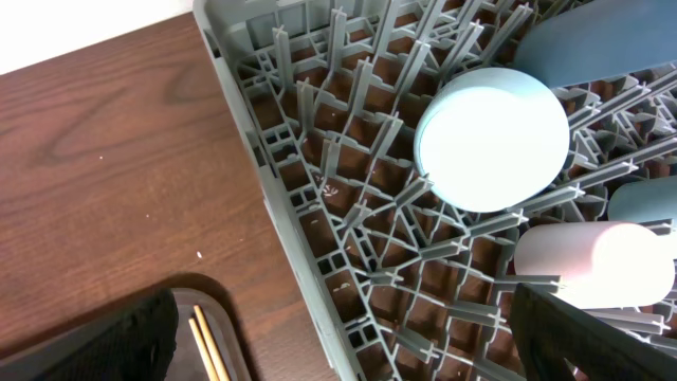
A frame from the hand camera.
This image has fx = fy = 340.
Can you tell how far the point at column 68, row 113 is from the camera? 348 mm.
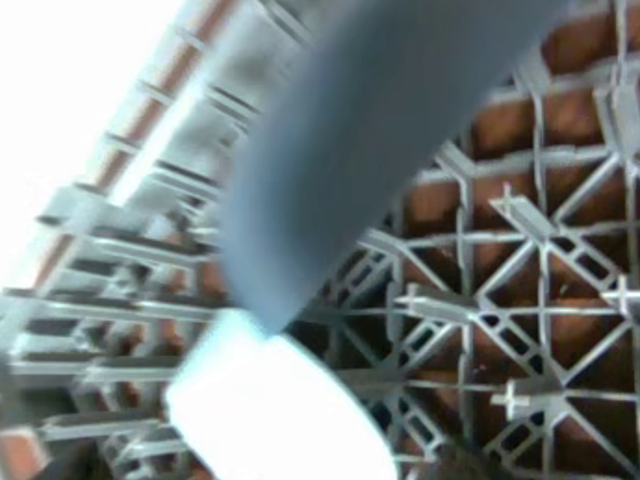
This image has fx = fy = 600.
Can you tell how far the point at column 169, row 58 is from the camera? 352 mm.
